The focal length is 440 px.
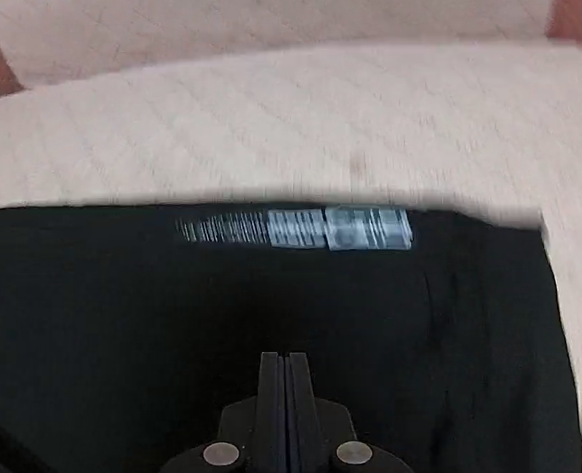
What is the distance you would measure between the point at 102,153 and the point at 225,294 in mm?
207

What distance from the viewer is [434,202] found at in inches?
10.27

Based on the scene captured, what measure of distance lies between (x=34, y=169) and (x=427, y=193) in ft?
1.096

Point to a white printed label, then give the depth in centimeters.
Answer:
(331, 230), 23.3 centimeters

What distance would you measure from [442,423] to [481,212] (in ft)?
0.433

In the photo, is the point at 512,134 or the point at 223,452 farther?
the point at 512,134

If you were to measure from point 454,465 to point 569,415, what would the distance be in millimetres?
66

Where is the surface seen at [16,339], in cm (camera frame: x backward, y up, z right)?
(-19.8, -5.4, -14.6)

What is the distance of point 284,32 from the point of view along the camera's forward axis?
1.312ft

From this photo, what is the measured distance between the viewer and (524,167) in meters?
0.266

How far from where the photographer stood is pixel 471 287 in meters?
0.210

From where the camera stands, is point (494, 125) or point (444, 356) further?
point (494, 125)

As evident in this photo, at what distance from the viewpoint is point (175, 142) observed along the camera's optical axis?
0.333 m

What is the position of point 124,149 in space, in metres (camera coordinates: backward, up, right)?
(-0.340, 0.072, -0.136)

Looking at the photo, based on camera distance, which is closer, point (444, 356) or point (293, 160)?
point (444, 356)

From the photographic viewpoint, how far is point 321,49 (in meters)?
0.395

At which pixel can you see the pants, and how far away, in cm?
(109, 344), 19.8 cm

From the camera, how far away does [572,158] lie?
0.867ft

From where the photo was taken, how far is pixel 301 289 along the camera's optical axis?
0.213 metres
